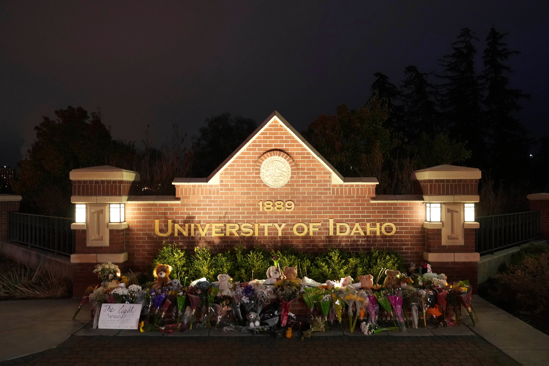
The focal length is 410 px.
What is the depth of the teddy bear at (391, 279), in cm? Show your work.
Opposite edges: (391, 269), (391, 288)
Real size ≈ 30.2 cm
Apparent size = 288 - 269 = 19 px
Depth = focal length · real size / apparent size = 410 · 30.2 / 19 = 651.7 cm
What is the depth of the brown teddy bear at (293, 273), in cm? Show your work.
Opposite edges: (284, 279), (301, 279)
Real size ≈ 28.0 cm
Apparent size = 301 - 284 = 17 px
Depth = focal length · real size / apparent size = 410 · 28.0 / 17 = 675.3 cm
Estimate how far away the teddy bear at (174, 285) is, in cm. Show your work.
Opposite edges: (167, 285), (181, 285)
Real size ≈ 22.7 cm
Apparent size = 181 - 167 = 14 px
Depth = focal length · real size / apparent size = 410 · 22.7 / 14 = 664.8 cm
